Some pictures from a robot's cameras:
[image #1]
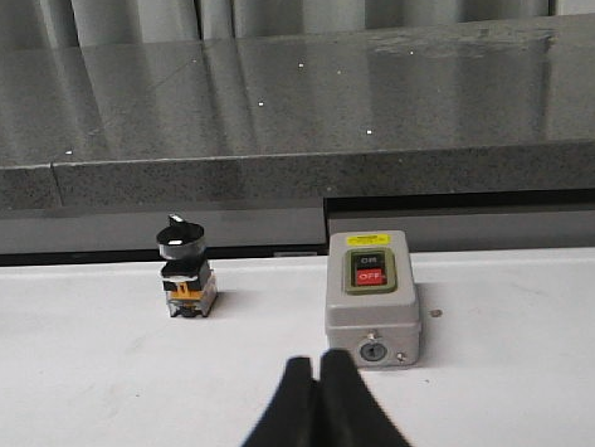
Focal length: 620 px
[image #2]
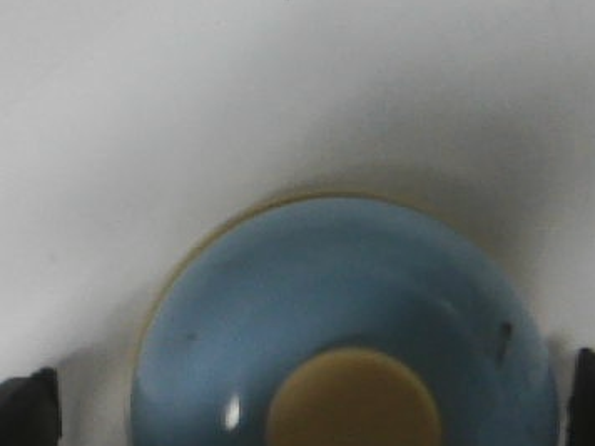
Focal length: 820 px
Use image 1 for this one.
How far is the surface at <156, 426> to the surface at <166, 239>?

5.2 inches

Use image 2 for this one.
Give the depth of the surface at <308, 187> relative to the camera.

5.3 inches

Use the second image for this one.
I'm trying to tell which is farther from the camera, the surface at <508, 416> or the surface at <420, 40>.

the surface at <420, 40>

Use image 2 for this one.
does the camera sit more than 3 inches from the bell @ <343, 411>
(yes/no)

yes

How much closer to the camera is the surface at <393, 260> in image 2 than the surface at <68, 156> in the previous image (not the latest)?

16.9 inches

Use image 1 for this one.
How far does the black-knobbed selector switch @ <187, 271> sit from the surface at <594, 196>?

12.9 inches

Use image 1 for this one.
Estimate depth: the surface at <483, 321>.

17.0 inches

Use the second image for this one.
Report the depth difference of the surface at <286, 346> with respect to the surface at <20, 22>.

-1.5 inches

